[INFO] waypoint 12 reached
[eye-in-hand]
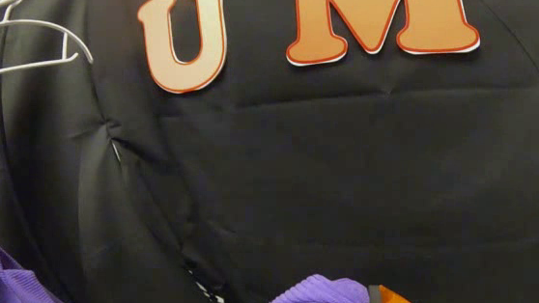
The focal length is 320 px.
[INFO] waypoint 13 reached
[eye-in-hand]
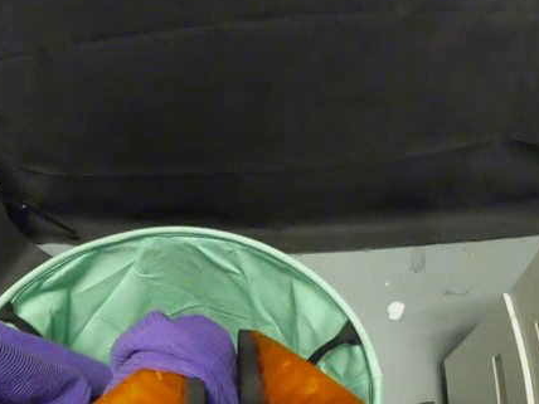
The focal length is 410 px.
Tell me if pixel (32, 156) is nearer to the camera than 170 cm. Yes
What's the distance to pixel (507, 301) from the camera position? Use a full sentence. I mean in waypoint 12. The estimated depth of pixel (507, 301) from the camera is 53.4 cm.
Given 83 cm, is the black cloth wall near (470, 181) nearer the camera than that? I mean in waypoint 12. Yes
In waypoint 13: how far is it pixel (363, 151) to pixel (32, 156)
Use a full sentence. The distance of pixel (363, 151) from pixel (32, 156) is about 75.0 cm.
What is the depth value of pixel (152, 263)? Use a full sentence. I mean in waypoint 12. From where the picture was taken, pixel (152, 263) is about 90.4 cm away.
